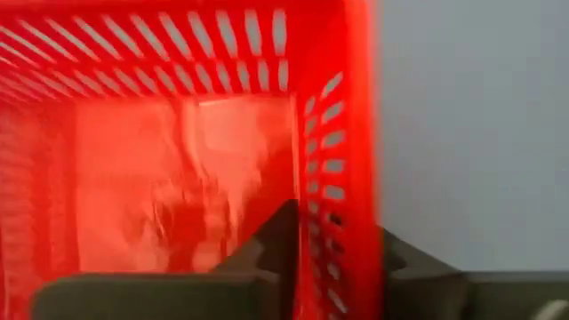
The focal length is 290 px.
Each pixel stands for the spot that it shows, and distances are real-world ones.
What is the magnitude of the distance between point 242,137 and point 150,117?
4.8cm

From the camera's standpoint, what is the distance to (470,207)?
0.132m

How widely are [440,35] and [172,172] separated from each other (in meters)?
0.163

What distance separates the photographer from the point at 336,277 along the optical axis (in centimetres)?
8.6

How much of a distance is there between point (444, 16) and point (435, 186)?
100 mm

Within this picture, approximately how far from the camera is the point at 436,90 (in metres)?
0.149

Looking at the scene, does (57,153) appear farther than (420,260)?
Yes

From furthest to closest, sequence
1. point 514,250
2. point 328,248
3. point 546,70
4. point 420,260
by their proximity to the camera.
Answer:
1. point 546,70
2. point 514,250
3. point 328,248
4. point 420,260

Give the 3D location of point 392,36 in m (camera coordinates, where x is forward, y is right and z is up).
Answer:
(0.158, 0.058, 0.070)

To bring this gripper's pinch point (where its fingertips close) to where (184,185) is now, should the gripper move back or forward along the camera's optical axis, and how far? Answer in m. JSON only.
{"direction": "forward", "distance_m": 0.035}

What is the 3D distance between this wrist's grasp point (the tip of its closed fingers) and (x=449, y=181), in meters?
0.073

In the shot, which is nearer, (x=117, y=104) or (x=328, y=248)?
(x=328, y=248)

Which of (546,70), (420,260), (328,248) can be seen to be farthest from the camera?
(546,70)

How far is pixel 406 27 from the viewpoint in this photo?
16.0cm

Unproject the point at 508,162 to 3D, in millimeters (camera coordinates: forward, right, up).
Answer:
(138, 107, 0)

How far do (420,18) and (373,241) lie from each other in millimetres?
149

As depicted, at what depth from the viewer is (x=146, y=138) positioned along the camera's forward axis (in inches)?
5.76

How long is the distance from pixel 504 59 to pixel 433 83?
0.140 feet

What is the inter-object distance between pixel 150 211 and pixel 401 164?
12.6cm

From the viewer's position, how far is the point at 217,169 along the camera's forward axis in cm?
14.4

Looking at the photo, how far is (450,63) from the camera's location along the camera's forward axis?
15.3cm

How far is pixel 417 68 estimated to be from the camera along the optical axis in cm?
15.2

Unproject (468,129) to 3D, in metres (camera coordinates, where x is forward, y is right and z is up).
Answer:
(0.142, 0.091, 0.017)

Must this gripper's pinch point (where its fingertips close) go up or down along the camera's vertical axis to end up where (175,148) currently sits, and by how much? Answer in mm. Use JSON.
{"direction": "up", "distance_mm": 26}

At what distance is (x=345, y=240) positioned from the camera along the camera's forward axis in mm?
79

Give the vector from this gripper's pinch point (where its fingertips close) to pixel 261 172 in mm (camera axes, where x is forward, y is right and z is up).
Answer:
(34, -23, 15)

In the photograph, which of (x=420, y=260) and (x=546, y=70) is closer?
(x=420, y=260)
